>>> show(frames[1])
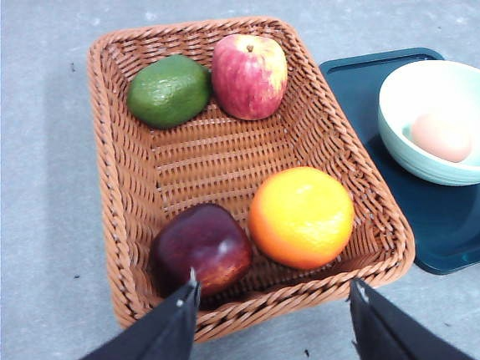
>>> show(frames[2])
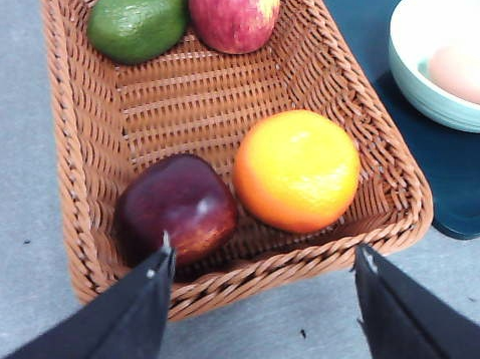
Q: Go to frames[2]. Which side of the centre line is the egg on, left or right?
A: right
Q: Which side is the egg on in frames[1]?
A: right
